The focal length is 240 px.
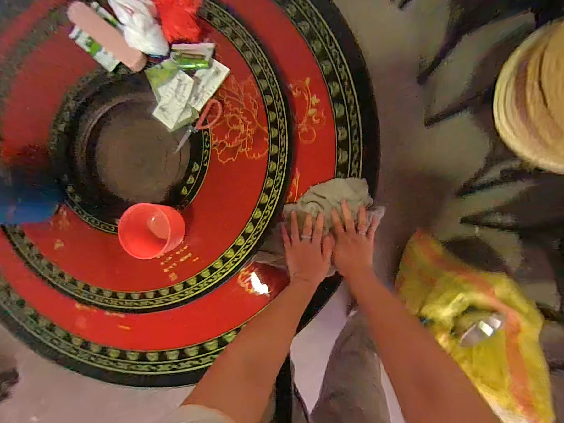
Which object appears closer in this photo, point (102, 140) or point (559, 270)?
point (102, 140)

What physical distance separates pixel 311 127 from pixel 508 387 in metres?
0.991

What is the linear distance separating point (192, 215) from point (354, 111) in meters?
0.432

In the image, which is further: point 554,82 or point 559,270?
point 559,270

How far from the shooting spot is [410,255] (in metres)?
1.092

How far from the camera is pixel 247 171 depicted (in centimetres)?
53.4

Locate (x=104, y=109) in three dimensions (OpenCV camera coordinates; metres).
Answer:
(-0.457, -0.261, 0.616)

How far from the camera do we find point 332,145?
54.9cm

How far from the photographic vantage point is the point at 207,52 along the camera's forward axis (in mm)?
507

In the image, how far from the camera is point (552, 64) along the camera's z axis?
561mm

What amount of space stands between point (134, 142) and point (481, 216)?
1.358m

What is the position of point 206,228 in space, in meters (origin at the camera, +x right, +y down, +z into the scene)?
(-0.171, 0.038, 0.543)

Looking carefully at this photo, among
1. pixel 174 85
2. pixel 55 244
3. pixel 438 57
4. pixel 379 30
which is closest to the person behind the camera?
pixel 174 85

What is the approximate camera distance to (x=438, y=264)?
0.939 metres

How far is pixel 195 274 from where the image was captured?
0.550 meters

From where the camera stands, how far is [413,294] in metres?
0.966

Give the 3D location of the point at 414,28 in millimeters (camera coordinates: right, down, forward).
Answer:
(599, -829, 1087)

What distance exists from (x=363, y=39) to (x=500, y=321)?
1.377 meters

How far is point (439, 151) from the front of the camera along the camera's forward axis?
3.908ft

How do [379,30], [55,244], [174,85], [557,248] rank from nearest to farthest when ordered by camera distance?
[174,85]
[55,244]
[557,248]
[379,30]

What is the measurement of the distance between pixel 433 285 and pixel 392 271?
251 millimetres

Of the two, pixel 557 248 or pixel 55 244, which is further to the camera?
pixel 557 248

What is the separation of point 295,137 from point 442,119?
3.189 feet
